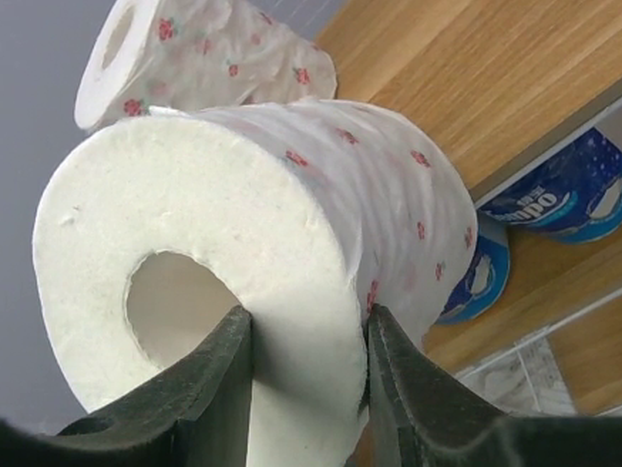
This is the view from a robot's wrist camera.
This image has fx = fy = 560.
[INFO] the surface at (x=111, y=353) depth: 165 mm.
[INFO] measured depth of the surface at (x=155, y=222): 143 mm.
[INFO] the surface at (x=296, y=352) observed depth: 136 mm.
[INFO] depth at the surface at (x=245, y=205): 132 mm.
